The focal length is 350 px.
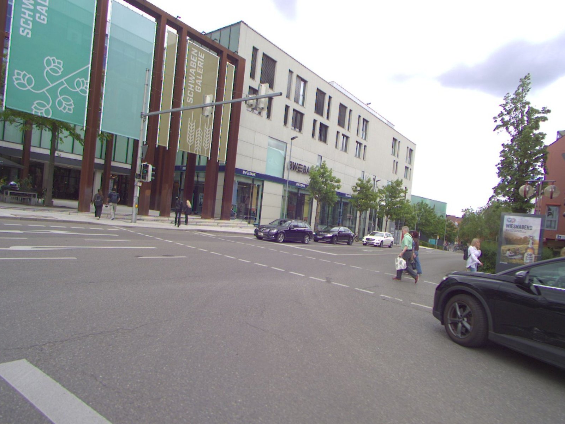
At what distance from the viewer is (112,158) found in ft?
126

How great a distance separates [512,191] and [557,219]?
13.1m

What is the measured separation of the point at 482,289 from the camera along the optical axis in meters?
4.85

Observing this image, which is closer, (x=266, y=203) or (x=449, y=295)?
(x=449, y=295)

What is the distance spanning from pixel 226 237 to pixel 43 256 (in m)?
11.6

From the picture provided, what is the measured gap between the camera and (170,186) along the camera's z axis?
24.1m

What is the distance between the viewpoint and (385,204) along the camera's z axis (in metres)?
58.6

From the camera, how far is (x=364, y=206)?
132 feet

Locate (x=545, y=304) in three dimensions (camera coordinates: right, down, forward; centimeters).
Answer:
(322, 108, 414)

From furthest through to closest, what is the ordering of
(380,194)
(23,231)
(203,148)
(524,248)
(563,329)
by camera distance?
(380,194) → (203,148) → (524,248) → (23,231) → (563,329)

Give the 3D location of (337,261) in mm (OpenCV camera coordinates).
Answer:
(2276, 1972, 14267)

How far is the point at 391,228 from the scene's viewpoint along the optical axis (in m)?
61.8

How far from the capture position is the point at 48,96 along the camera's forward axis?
1846 centimetres

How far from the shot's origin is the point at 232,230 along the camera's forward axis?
24408mm

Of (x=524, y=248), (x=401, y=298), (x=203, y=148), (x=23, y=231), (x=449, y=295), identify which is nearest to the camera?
(x=449, y=295)

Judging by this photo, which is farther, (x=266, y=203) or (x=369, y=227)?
(x=369, y=227)

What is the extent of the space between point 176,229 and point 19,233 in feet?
29.7

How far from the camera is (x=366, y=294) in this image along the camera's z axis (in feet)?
26.8

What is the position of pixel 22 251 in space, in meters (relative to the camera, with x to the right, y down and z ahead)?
(-5.84, 0.86, 7.98)

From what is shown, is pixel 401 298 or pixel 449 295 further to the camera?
pixel 401 298

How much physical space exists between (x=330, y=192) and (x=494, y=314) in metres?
28.7

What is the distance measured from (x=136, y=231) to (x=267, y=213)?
20.3 meters

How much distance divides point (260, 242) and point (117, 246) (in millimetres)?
8738
